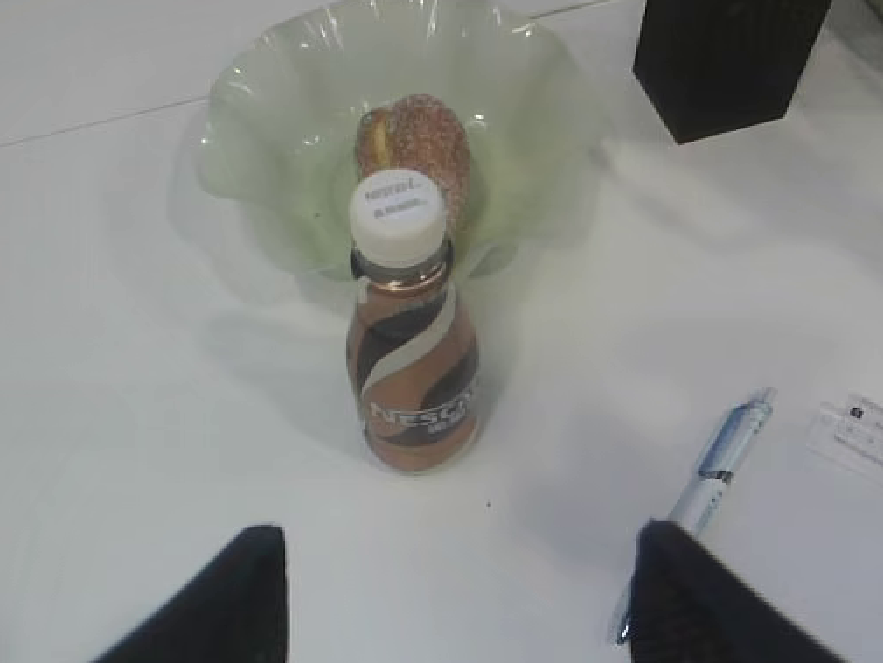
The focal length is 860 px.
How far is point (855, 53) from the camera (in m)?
0.554
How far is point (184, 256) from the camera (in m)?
0.482
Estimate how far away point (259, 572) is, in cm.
10.2
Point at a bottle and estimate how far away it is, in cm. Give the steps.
Position in the image: (413, 343)
Edge pixels: (352, 321), (469, 321)
Apparent span = 469 − 352 = 117 px
True span ≈ 4.6 cm
Distance = focal length × true span / apparent span = 860 × 4.6 / 117 = 33.8 cm
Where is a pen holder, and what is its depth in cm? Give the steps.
Position in the image: (728, 32)
Edge pixels: (637, 55), (808, 55)
Apparent span = 808 − 637 = 171 px
True span ≈ 9.8 cm
Distance = focal length × true span / apparent span = 860 × 9.8 / 171 = 49.3 cm
